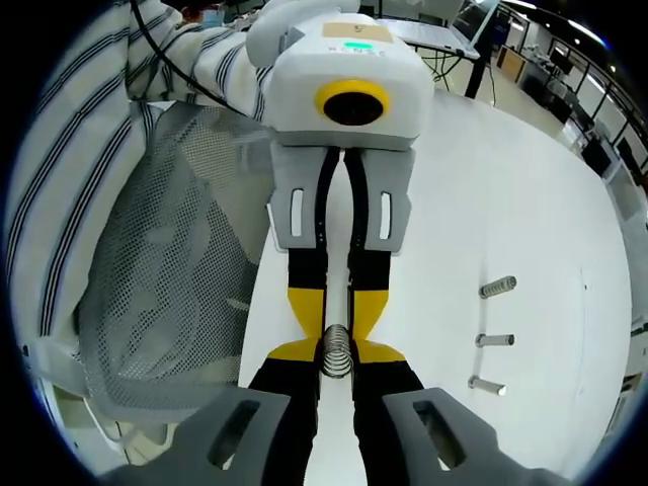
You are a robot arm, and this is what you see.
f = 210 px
farther from lens, the surface at (424, 196) or the surface at (153, 277) ... The surface at (424, 196).
estimated 3D distance, the surface at (424, 196) to the surface at (388, 132) ... 0.20 m.
3D dist the surface at (414, 233) to the surface at (483, 248) ... 0.10 m.
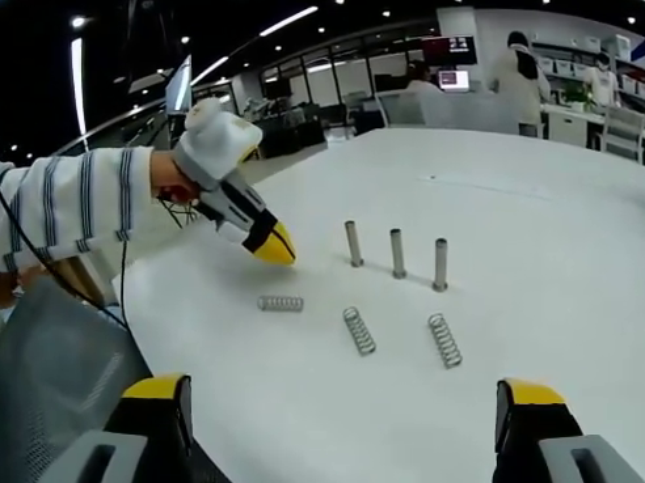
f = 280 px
farther from lens, the surface at (480, 148) or the surface at (188, 93) ... The surface at (480, 148).
estimated 3D distance, the surface at (480, 148) to the surface at (190, 241) ... 0.82 m.
3D dist the surface at (188, 93) to the surface at (449, 73) ... 3.39 m.
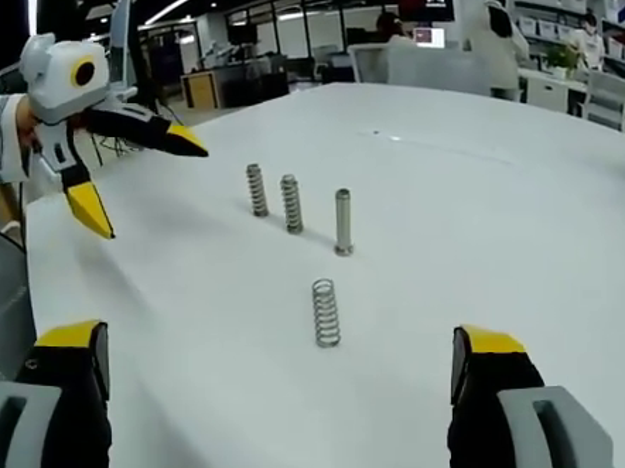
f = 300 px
farther from lens, the surface at (272, 330) or the surface at (358, 61) ... The surface at (358, 61).
estimated 3D distance, the surface at (198, 16) to the surface at (393, 122) ... 6.21 m.
3D dist the surface at (358, 61) to the surface at (349, 266) ... 2.34 m.
